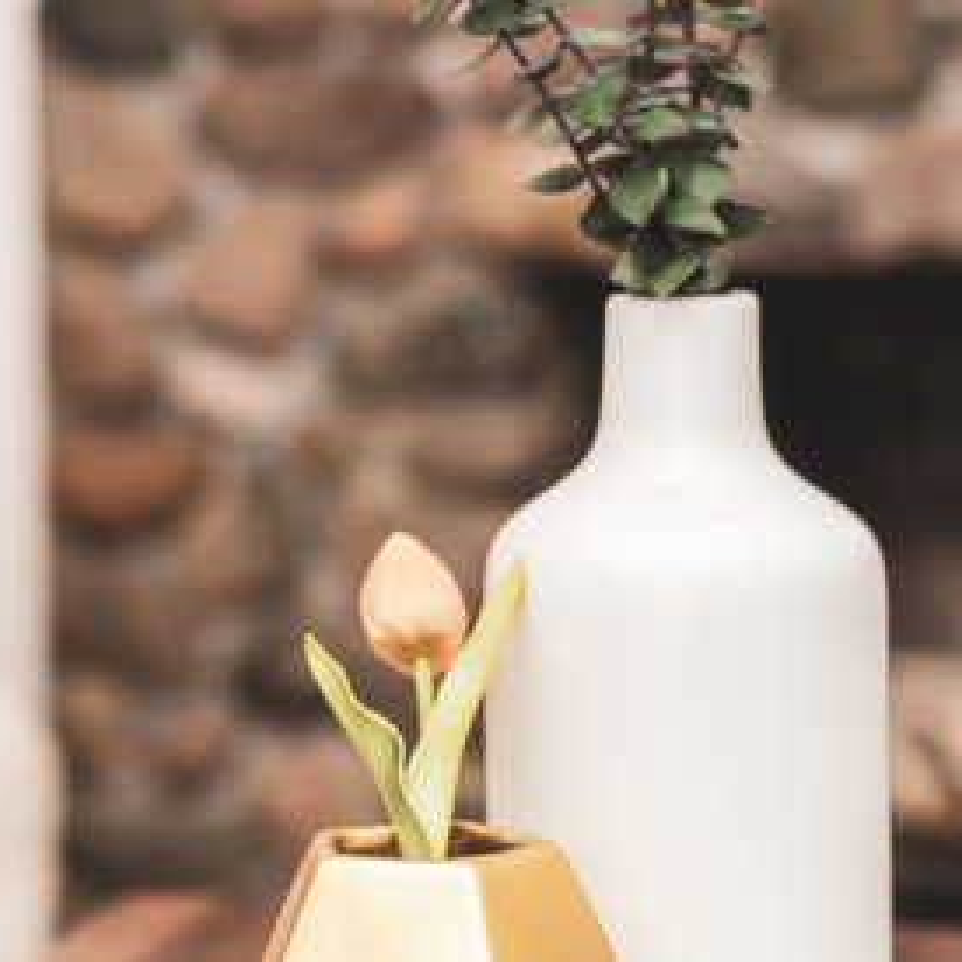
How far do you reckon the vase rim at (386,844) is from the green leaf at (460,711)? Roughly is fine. 5 cm
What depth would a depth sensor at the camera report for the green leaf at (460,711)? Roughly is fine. 86 cm
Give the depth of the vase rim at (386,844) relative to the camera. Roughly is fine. 88 cm
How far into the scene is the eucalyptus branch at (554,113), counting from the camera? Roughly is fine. 92 cm
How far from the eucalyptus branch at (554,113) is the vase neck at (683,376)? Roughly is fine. 9 cm
